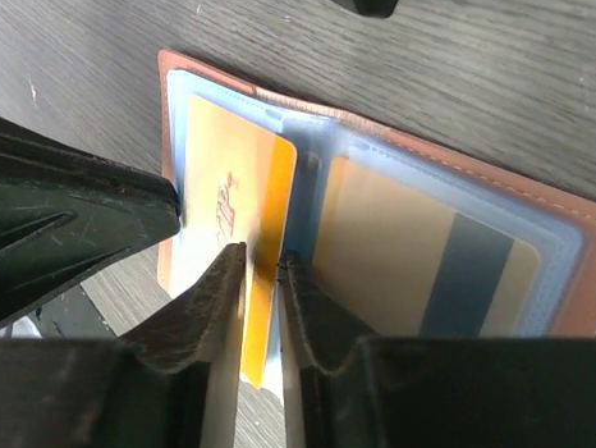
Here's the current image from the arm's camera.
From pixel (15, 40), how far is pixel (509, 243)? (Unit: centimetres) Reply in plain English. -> roughly 31.7 cm
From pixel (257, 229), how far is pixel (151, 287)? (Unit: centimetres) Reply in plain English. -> roughly 10.4 cm
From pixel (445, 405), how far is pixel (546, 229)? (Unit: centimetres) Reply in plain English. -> roughly 7.8 cm
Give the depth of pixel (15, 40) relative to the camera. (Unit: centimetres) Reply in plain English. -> Depth: 29.8 cm.
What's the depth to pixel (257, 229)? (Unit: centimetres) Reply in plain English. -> About 15.6 cm.
